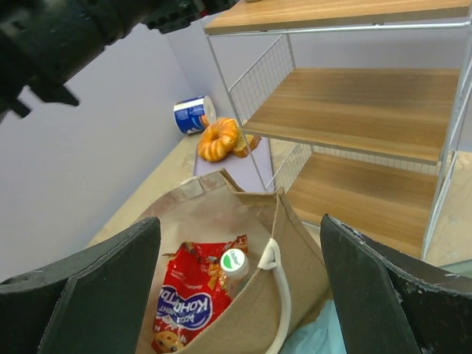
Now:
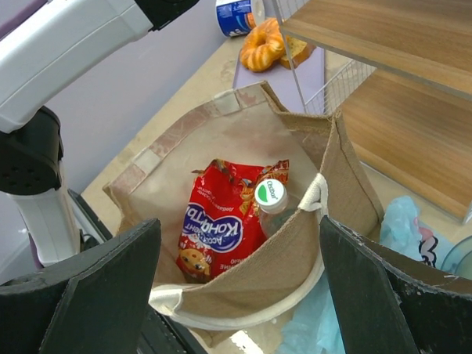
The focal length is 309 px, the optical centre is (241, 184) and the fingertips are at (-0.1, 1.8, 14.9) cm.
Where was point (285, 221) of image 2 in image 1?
[248, 280]
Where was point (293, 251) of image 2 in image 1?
[259, 307]
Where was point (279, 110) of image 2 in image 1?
[236, 190]
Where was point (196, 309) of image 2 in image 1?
out of view
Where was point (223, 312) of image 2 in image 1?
out of view
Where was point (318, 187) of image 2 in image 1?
[272, 249]
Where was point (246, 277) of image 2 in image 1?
[221, 336]
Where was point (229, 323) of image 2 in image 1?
out of view
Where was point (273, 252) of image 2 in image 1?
[242, 308]
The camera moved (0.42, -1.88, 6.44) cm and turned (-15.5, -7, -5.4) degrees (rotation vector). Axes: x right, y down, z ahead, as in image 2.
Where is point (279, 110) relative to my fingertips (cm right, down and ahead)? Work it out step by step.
Same point in image 1: (236, 190)
Lens distortion: small
Without the rotation = (236, 190) rotated by (15.5, 7, 5.4) degrees = (278, 106)
Disparity in y = 106 − 110 = -4 px, too small to triangulate
Depth by eye ≈ 35.2 cm
Right of the camera = (x − centre x) × depth ÷ focal length = (279 − 241) × 35.2 ÷ 309 = 4.3 cm
Down from the camera = (y − centre y) × depth ÷ focal length = (110 − 184) × 35.2 ÷ 309 = -8.4 cm
From the fingertips = (right, down, depth) − fingertips = (4.3, -8.4, 35.2) − (-0.1, 1.8, 14.9) = (4.4, -10.2, 20.3) cm
Would the fingertips close on that exact spot? no
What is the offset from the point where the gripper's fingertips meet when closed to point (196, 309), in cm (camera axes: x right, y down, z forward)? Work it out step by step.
Same point in image 1: out of view, so can't triangulate
Depth by eye ≈ 29.7 cm
Right of the camera = (x − centre x) × depth ÷ focal length = (196 − 241) × 29.7 ÷ 309 = -4.3 cm
Down from the camera = (y − centre y) × depth ÷ focal length = (309 − 184) × 29.7 ÷ 309 = 12.0 cm
From the fingertips = (right, down, depth) − fingertips = (-4.3, 12.0, 29.7) − (-0.1, 1.8, 14.9) = (-4.2, 10.2, 14.8) cm
Would the fingertips close on that exact spot? no
